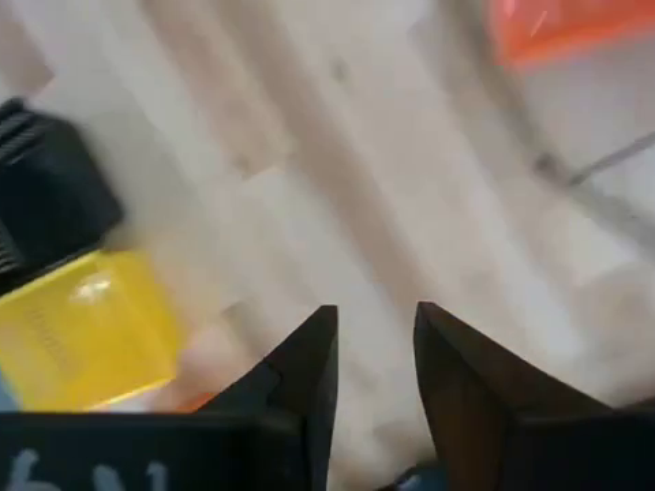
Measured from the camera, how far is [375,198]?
1.055ft

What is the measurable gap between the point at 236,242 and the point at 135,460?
32.7cm

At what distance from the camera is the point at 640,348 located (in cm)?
31.4

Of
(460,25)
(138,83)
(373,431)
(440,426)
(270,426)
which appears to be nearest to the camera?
(270,426)

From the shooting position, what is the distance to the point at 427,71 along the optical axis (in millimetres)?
288

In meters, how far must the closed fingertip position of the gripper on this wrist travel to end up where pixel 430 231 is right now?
0.223

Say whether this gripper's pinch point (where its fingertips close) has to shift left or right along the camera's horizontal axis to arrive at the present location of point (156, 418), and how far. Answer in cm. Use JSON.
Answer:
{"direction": "left", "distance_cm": 2.6}

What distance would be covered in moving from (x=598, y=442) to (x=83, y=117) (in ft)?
1.302

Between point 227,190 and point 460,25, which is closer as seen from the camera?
point 460,25

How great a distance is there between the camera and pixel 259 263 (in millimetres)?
358

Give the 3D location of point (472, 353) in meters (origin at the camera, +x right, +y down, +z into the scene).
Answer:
(0.025, 0.019, 0.076)

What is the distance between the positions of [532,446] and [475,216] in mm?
272

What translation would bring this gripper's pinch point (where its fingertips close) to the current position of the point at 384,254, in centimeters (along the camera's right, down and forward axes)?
(3.1, -1.3, 22.5)

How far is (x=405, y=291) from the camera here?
0.339 metres

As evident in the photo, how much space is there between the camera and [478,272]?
1.059 ft

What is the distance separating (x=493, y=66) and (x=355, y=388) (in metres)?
0.269

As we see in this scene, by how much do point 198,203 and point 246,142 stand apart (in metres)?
0.065

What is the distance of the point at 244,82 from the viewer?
0.315 metres

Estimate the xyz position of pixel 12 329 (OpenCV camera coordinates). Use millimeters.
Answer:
(-273, 73, 382)

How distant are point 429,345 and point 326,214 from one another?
9.70 inches

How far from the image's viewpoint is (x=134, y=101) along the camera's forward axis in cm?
33.7

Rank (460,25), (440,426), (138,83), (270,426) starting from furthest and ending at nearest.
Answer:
(138,83), (460,25), (440,426), (270,426)

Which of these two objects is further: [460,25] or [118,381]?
[118,381]

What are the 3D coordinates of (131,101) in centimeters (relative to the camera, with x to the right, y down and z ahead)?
(-14.9, -11.0, 33.7)

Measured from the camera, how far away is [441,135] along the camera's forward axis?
0.980 feet

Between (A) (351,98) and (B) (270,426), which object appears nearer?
(B) (270,426)

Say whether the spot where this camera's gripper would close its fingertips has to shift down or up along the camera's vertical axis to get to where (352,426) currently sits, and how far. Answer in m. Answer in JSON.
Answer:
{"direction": "down", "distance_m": 0.142}
